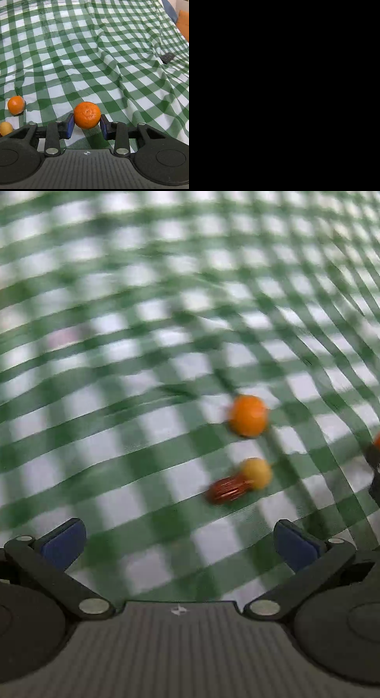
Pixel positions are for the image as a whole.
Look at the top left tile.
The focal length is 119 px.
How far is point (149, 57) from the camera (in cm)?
37.2
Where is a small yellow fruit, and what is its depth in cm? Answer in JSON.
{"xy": [6, 128], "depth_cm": 15.2}
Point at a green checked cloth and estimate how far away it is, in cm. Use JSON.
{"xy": [88, 45], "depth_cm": 40.5}
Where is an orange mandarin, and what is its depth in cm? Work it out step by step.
Pixel: (87, 114)
Edge pixels: (73, 115), (101, 115)
Size in the image = 101 - 73 = 28 px
Real size ≈ 3.1 cm
Distance from the camera = focal length · real size / size in the image = 119 · 3.1 / 28 = 13.2 cm
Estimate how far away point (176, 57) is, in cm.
44.7
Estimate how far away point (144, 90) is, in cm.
25.0
